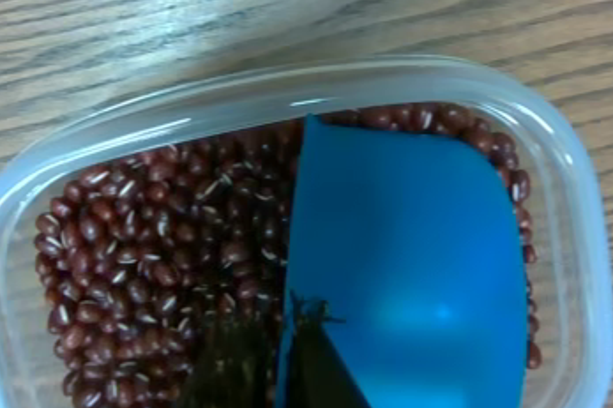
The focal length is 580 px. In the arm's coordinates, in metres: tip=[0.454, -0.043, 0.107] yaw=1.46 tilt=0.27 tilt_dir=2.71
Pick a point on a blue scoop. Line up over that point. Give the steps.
Blue scoop: at (405, 249)
Spot straight below the gripper: (266, 229)
Error right in the image ≈ 0.027 m
Error up in the image ≈ 0.007 m, ignoring height (the point only appears below the landing spot because of the viewpoint)
Image right, in the arm's axes = (cos(yaw), sin(yaw)) = (cos(1.46), sin(1.46)) = (0.111, 0.994)
Image up, in the arm's axes = (-sin(yaw), cos(yaw)) = (-0.994, 0.111)
Move = error right * image right + error up * image up = 0.027 * (0.111, 0.994) + 0.007 * (-0.994, 0.111) = (-0.004, 0.028) m
Goal = tip + move = (0.454, -0.043) + (-0.004, 0.028) = (0.450, -0.015) m
Length of the move = sqrt((-0.004)^2 + 0.028^2) = 0.028 m
Lined up before the move (within 0.02 m)? 0.028 >= 0.02, so no
